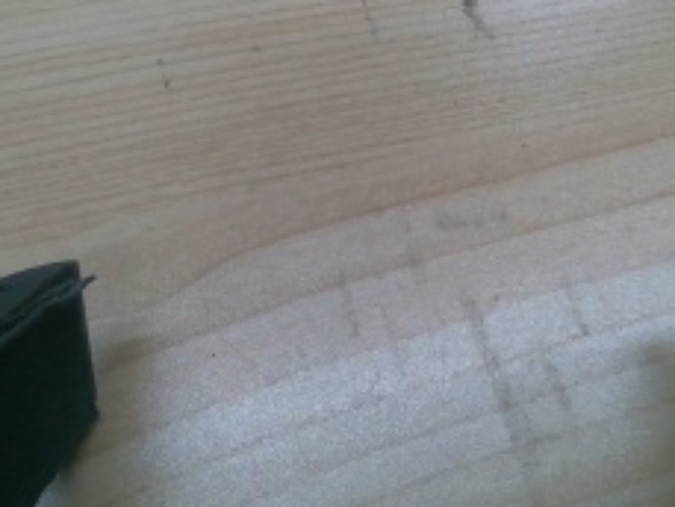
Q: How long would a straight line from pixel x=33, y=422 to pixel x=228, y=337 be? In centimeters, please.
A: About 3.7cm.
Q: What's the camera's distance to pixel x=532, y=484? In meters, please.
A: Around 0.096m.
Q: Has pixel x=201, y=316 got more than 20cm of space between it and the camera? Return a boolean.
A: false
